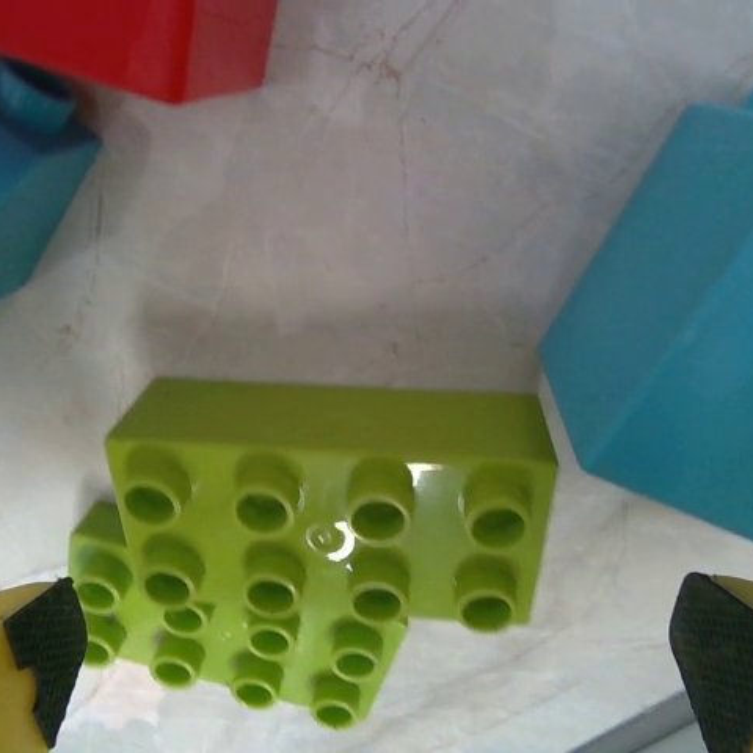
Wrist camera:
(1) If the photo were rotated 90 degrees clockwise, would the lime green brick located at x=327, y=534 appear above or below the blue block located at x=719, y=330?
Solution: Above.
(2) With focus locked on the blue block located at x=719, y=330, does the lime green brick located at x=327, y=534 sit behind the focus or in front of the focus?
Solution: Behind the focus.
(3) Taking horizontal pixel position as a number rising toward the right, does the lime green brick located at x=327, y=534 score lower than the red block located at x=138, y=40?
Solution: No.
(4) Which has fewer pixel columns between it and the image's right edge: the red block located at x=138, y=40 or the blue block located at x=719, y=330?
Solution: The blue block.
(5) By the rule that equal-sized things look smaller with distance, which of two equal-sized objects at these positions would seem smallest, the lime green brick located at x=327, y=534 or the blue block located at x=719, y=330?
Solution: The lime green brick.
